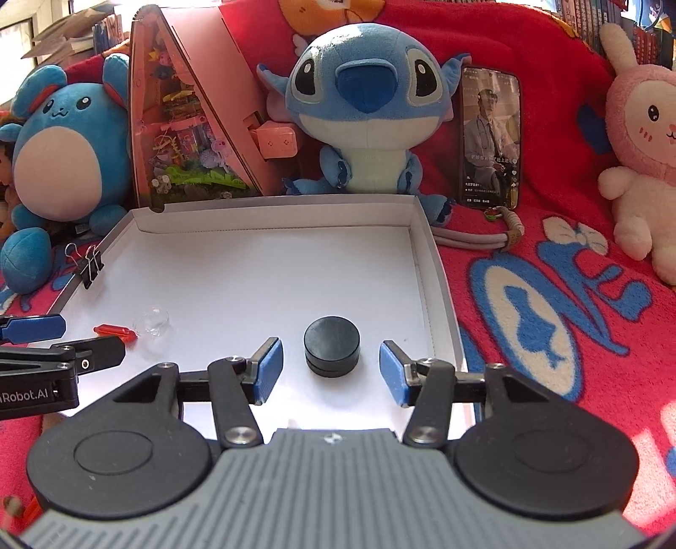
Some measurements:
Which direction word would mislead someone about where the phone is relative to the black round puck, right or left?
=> left
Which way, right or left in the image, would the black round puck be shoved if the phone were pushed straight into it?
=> left
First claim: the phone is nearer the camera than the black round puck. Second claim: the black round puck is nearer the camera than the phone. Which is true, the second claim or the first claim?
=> the second claim
